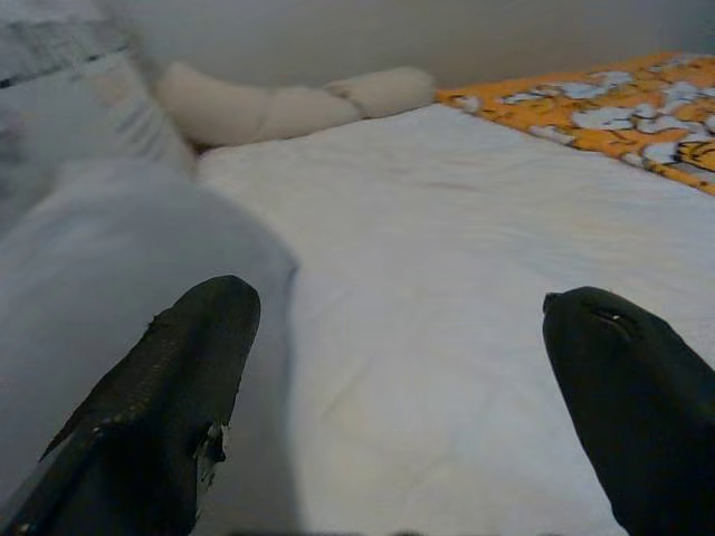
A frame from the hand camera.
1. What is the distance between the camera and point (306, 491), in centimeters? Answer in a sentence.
The depth is 33.3 cm.
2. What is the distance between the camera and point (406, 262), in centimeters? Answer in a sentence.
The depth is 58.0 cm.
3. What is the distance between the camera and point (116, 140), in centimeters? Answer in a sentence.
The depth is 61.0 cm.
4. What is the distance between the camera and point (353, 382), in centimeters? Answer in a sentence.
The depth is 41.2 cm.
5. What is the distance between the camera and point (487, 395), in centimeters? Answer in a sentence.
The depth is 38.5 cm.
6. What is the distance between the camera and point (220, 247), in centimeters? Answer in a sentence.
The depth is 37.8 cm.
